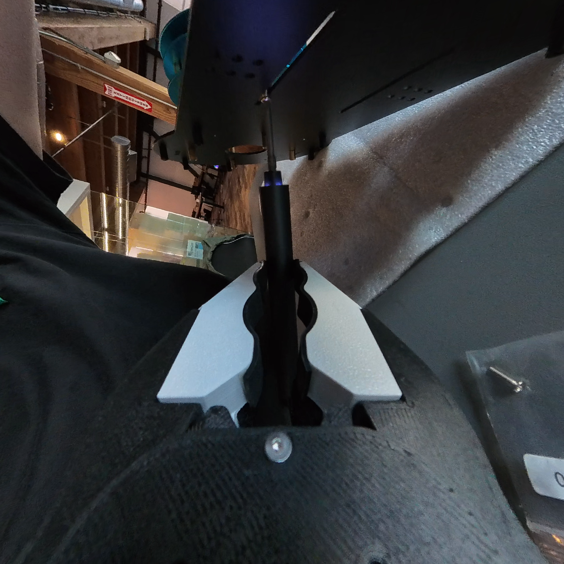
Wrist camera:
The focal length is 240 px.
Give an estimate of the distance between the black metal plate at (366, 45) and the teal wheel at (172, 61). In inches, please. About 6.7 inches, straight-line.
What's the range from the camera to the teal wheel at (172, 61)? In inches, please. I'd say 7.1 inches.
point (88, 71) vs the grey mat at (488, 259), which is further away Farther: point (88, 71)
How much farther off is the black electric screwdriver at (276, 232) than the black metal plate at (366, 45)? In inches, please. Close to 1.7 inches.
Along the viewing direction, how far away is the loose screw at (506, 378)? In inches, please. About 3.5 inches from the camera.
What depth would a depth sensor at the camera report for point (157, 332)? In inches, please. Close to 9.1 inches.
